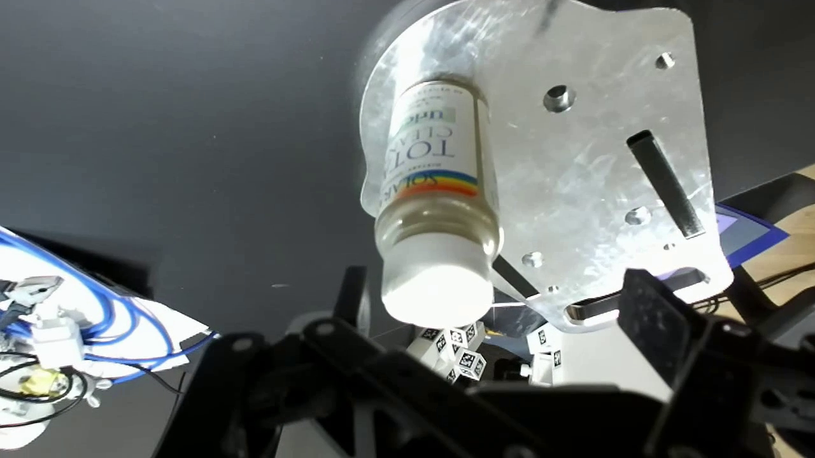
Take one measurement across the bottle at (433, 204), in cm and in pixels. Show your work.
Physical size ≈ 4.5 cm
Edge pixels: (380, 210), (496, 198)
Size in the image = sqrt((496 - 380)^2 + (210 - 198)^2) = 117 px
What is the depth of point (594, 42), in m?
0.203
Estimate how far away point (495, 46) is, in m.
0.207
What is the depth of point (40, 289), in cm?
44.8
